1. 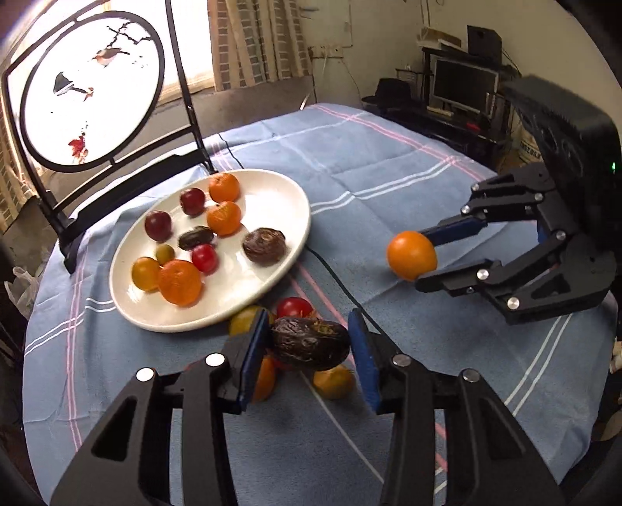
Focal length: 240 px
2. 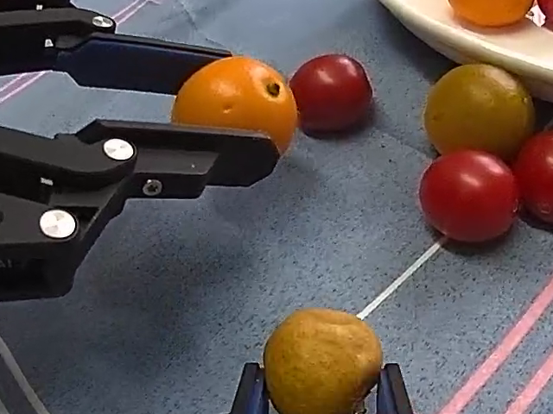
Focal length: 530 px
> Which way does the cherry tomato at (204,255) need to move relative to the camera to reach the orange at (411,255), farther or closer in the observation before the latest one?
closer
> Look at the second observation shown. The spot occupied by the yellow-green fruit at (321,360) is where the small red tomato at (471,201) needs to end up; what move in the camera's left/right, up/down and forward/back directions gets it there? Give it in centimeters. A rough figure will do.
left by 4, then down by 4, then back by 4
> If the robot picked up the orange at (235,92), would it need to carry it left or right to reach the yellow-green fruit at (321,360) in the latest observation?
right
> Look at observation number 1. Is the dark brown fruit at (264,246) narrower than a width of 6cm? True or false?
True.
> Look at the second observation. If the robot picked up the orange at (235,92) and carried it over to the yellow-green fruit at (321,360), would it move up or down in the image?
down
